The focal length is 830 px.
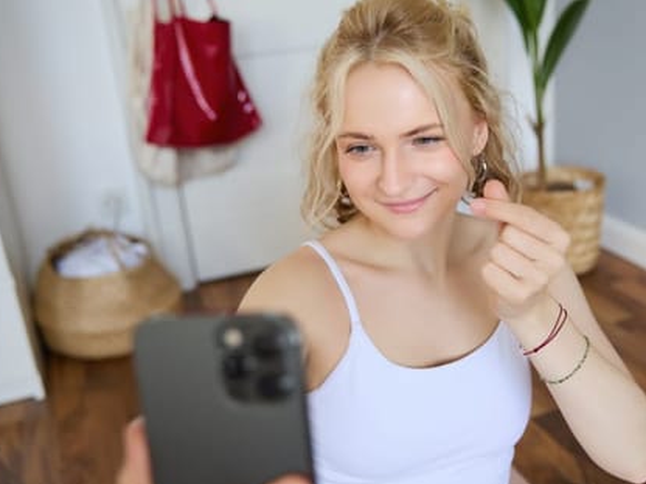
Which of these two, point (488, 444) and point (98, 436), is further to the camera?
point (98, 436)

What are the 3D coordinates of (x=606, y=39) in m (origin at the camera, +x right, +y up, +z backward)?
(0.96, 0.69, -2.72)

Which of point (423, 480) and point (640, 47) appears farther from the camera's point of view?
point (640, 47)

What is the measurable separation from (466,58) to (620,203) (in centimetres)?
218

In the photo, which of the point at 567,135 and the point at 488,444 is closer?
the point at 488,444

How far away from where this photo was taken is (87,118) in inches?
108

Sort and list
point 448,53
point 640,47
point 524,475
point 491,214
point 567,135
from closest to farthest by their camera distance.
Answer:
point 491,214 → point 448,53 → point 524,475 → point 640,47 → point 567,135

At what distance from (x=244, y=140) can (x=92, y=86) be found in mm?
499

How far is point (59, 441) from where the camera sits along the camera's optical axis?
214 cm

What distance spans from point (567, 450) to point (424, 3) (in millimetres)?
1264

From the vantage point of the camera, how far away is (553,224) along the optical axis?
72cm

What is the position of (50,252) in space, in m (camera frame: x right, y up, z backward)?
(-0.81, -0.03, -2.64)

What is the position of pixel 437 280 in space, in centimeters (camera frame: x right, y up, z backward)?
(14, -5, -100)

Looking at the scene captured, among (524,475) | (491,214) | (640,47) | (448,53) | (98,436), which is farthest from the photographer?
(640,47)

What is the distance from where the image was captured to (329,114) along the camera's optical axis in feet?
2.96

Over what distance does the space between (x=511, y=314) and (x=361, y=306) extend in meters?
0.21

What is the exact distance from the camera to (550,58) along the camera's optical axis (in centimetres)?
252

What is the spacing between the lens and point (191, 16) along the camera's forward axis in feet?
8.81

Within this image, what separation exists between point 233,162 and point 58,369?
845 mm

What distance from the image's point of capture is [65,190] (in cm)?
281

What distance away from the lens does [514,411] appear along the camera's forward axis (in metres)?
0.95

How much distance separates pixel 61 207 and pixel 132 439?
7.79 ft

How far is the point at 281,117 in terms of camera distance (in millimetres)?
2883
